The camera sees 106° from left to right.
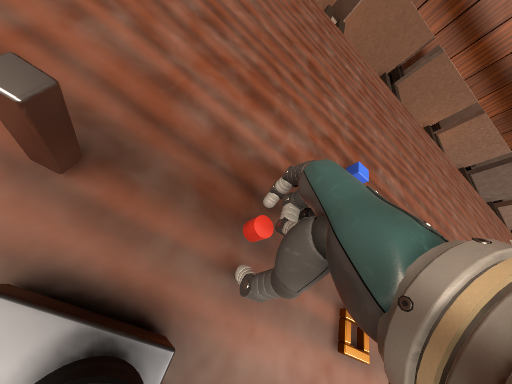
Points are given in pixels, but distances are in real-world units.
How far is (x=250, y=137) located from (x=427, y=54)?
2430 mm

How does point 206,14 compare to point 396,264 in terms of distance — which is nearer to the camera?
point 396,264

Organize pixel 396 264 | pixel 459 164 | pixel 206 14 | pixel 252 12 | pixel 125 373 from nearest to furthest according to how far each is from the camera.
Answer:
1. pixel 396 264
2. pixel 125 373
3. pixel 206 14
4. pixel 252 12
5. pixel 459 164

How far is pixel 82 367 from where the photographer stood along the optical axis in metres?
0.08

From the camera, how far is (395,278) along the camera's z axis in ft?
0.20

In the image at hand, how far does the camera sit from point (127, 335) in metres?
0.10

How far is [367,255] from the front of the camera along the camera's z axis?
6.9 centimetres

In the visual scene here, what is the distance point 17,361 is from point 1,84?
11.3 centimetres

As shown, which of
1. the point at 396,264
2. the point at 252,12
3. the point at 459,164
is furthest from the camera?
the point at 459,164

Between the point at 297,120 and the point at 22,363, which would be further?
the point at 297,120

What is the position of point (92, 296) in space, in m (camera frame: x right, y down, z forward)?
(-0.102, 0.065, 0.121)

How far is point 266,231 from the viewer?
183 millimetres

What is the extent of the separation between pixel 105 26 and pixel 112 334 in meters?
0.27

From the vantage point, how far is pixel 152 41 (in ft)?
0.72

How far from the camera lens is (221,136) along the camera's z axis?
8.82 inches

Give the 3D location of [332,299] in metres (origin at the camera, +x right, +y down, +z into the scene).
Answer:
(0.089, 0.125, 0.225)

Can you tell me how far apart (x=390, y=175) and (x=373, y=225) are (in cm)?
47.9

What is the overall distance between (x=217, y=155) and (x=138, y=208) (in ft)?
0.31

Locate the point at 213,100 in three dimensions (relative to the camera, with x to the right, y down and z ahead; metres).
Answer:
(-0.052, -0.113, 0.238)

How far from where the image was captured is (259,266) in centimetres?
19.0

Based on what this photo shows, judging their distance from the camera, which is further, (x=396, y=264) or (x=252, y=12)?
(x=252, y=12)

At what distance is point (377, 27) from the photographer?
1243 mm

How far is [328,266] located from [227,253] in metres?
0.11
